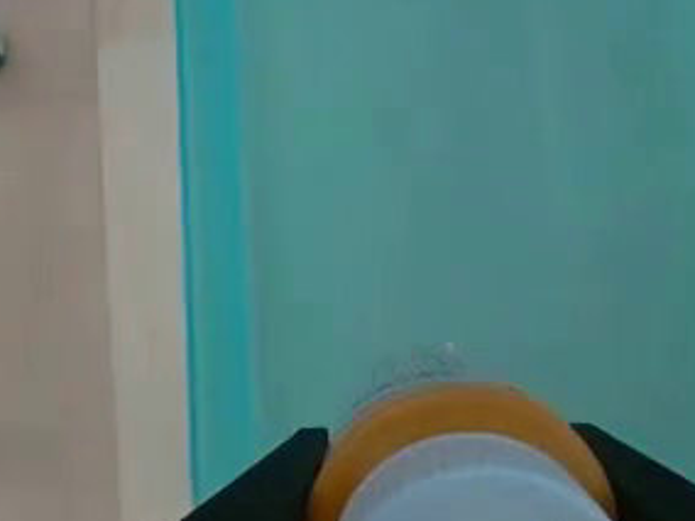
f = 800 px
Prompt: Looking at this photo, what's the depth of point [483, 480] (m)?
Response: 0.064 m

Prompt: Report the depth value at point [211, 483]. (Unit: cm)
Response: 24.0 cm

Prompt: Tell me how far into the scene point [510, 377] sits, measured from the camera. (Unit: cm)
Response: 24.6 cm

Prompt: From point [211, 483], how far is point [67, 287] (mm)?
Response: 76 mm

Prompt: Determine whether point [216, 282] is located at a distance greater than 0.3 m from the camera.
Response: No

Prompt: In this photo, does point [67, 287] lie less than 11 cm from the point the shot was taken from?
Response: No

